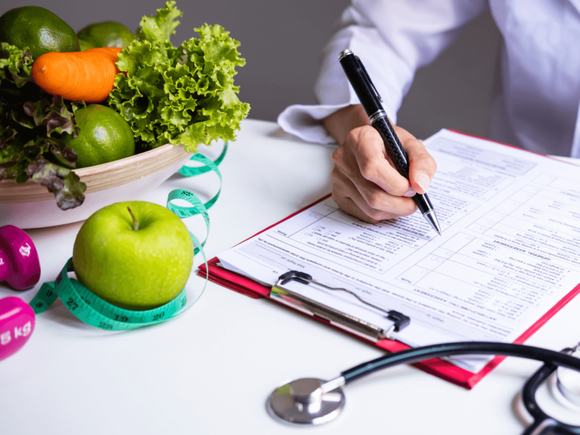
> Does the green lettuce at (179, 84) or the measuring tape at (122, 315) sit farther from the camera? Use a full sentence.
Of the green lettuce at (179, 84) and the measuring tape at (122, 315), the one sitting further away is the green lettuce.
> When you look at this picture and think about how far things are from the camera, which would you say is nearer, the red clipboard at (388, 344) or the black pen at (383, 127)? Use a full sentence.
When the red clipboard at (388, 344) and the black pen at (383, 127) are compared by distance to the camera, the closer is the red clipboard.
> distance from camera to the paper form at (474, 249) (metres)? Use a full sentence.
Measured from the camera, the paper form at (474, 249) is 0.526 m away.
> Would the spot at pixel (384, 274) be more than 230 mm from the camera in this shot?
yes
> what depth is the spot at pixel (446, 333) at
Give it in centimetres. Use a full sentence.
The distance between the lens and the spot at pixel (446, 333) is 44.9 cm.
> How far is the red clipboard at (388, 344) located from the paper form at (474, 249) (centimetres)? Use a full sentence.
The real-world distance between the red clipboard at (388, 344) and the paper form at (474, 249) is approximately 11.4 cm.
